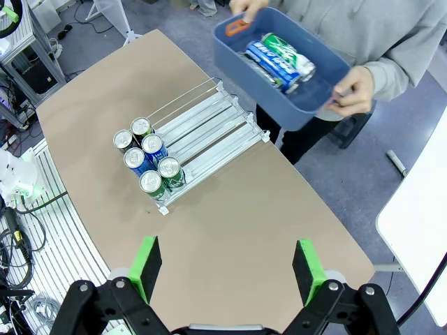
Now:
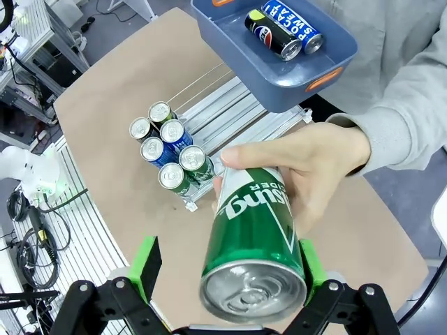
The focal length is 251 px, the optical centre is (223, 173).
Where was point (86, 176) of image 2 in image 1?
[66, 180]
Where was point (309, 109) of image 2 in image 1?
[268, 131]
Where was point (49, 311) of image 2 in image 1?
[23, 311]
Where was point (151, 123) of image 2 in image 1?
[133, 135]
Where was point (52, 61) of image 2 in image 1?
[28, 65]
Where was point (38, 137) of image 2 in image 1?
[8, 141]
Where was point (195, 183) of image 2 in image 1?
[168, 190]
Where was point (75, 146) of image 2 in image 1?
[57, 151]
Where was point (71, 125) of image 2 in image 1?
[54, 131]
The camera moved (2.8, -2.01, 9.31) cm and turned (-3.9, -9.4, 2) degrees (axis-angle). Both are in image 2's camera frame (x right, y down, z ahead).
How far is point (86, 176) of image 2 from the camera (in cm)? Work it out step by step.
Same point in image 1: (66, 180)
Lens distortion: too large to triangulate
Depth: about 66.8 cm
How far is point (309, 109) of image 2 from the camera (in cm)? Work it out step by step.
Same point in image 1: (268, 131)
Lens distortion: too large to triangulate
Depth: about 58.8 cm
